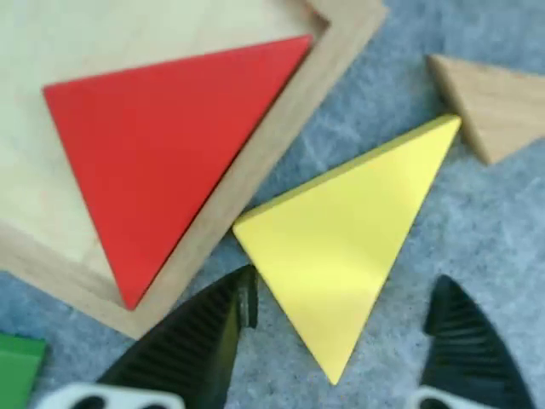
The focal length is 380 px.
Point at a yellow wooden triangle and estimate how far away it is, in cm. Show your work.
Location: (349, 247)
Edges: (280, 195), (398, 252)
Size in pixels = √((398 − 280)² + (252 − 195)²) = 131 px
Actual size ≈ 3.7 cm
Distance = focal length × actual size / size in pixels = 380 × 3.7 / 131 = 10.7 cm
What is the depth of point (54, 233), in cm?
11.7
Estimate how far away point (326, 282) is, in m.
0.113
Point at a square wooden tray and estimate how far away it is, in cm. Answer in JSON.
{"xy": [281, 119], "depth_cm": 10.0}
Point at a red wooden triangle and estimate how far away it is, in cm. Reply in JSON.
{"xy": [163, 145], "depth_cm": 10.2}
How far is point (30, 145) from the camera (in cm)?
10.7
